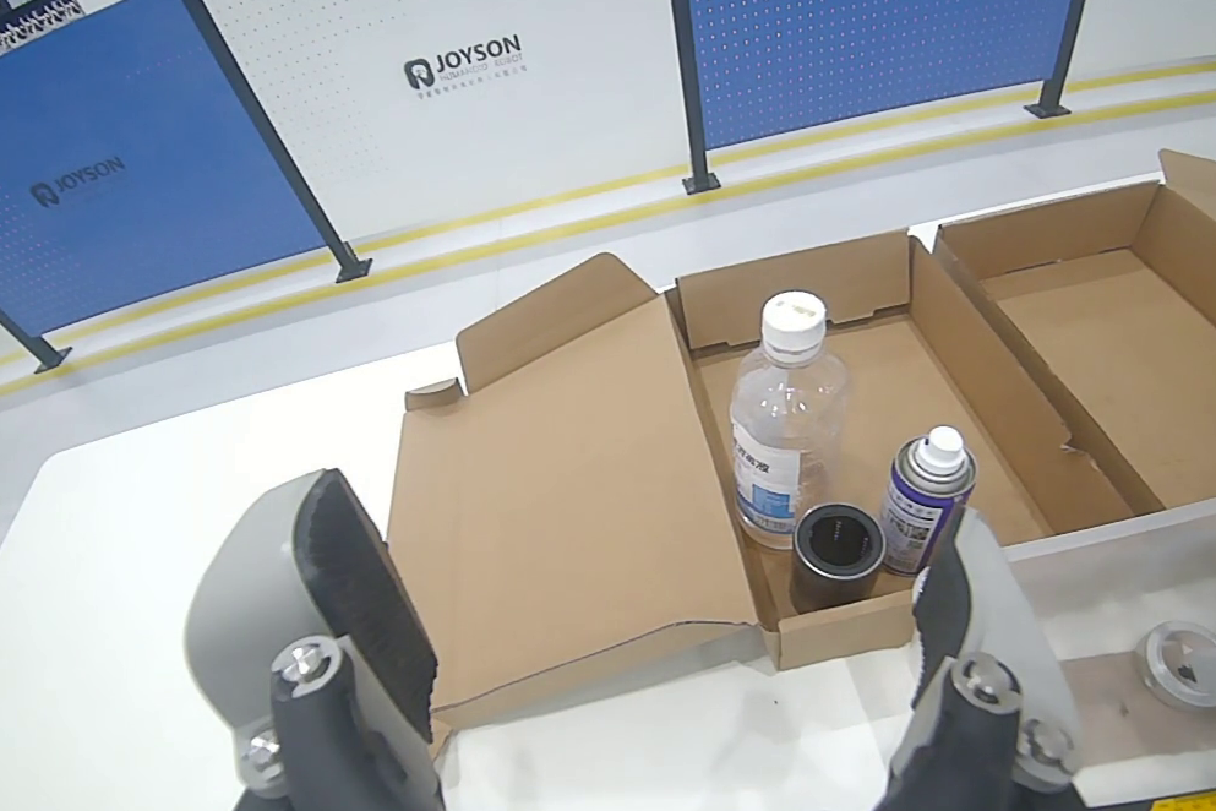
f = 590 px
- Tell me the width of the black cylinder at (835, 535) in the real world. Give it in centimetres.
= 4.7
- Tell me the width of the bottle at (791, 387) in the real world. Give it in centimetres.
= 6.1
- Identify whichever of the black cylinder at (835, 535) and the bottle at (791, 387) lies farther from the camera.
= black cylinder
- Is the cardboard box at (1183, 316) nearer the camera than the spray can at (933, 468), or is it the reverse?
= spray can
